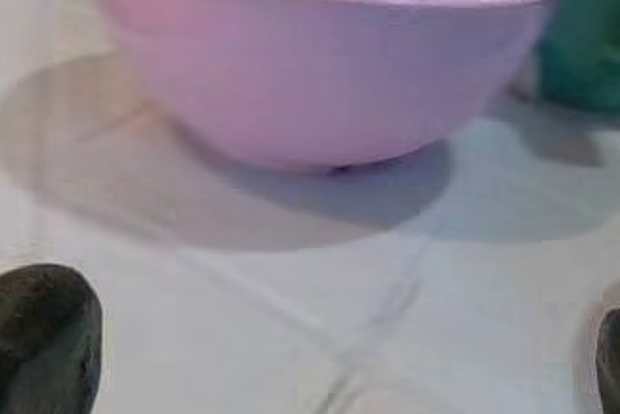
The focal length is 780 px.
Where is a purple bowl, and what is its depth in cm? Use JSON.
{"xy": [317, 12], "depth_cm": 17.1}
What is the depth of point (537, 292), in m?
0.203
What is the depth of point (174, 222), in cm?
21.0
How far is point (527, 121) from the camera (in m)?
0.295
